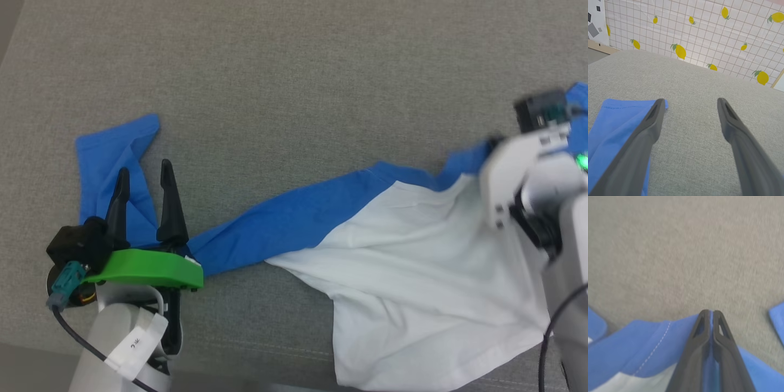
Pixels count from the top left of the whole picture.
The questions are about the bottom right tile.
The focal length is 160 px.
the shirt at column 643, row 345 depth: 5.2 inches
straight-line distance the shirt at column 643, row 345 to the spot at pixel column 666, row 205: 6.1 inches
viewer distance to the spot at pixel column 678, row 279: 6.2 inches
